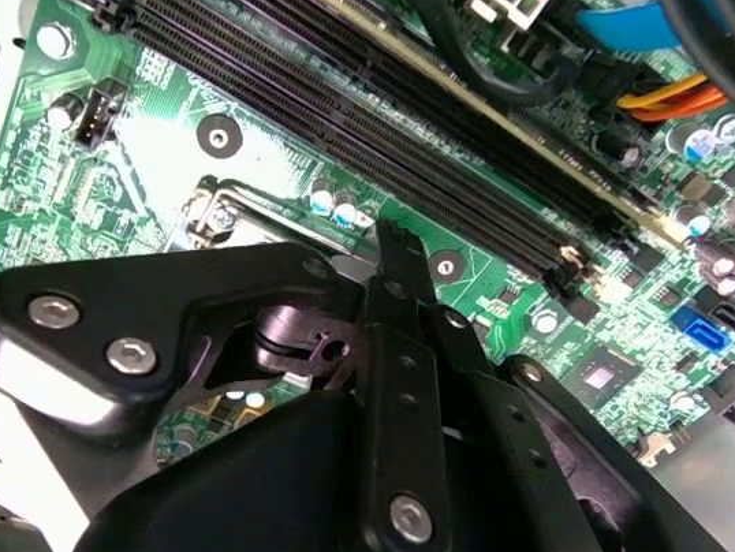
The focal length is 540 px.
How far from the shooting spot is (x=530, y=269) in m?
0.16

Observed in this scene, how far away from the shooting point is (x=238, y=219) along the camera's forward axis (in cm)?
15.2

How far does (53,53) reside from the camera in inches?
5.09

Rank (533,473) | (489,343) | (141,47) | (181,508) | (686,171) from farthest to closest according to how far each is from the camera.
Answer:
(489,343) → (686,171) → (141,47) → (533,473) → (181,508)

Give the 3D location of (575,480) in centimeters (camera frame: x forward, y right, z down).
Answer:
(10.5, 4.1, 4.0)

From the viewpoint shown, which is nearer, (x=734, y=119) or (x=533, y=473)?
(x=533, y=473)

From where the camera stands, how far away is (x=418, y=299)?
12.5cm

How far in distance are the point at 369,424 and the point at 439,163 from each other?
0.281ft

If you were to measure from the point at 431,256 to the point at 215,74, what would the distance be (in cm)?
7.8

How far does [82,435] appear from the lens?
6.8cm

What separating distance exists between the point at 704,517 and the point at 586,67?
17.5 cm

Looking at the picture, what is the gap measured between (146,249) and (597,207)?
130mm

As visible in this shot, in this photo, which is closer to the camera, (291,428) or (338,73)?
(291,428)

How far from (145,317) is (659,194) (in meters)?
0.14

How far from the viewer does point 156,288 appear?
8.4 cm

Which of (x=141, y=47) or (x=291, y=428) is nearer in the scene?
(x=291, y=428)

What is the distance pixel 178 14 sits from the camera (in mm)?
124

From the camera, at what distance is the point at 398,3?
129 millimetres

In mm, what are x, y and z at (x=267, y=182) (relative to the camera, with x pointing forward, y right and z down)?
(150, -28, -26)

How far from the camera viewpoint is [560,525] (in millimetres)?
73

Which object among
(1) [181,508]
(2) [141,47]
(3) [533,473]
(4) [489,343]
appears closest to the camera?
(1) [181,508]

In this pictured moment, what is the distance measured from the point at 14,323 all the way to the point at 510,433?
7.4 centimetres

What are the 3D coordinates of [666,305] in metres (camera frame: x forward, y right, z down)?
(0.175, 0.096, 0.010)
